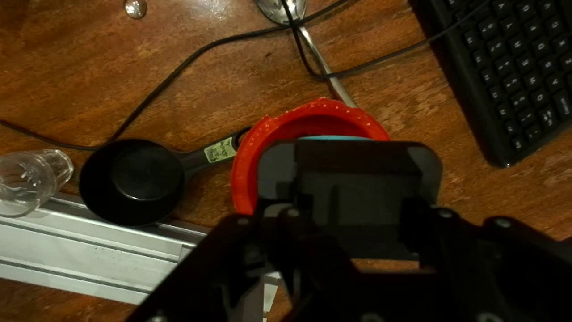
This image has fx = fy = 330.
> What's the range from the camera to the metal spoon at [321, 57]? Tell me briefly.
302 mm from the camera.
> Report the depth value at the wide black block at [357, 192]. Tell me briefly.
Its depth is about 144 mm.
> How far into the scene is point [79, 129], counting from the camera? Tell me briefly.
That's 309 mm.
